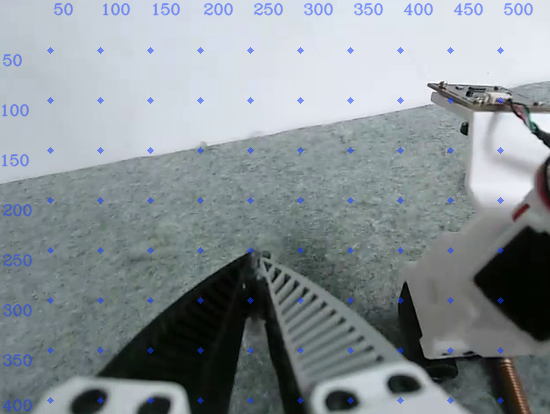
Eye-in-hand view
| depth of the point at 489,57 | 46.5 cm |
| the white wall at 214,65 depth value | 42.5 cm |
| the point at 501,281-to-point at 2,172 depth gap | 33.2 cm |
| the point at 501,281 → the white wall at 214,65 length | 37.1 cm |
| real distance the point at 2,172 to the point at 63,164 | 6.7 cm |
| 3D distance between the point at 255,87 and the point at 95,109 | 17.5 cm |
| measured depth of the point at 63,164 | 46.3 cm |
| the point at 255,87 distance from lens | 44.3 cm |
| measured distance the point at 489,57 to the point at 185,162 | 37.3 cm |
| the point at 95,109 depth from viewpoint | 43.3 cm |
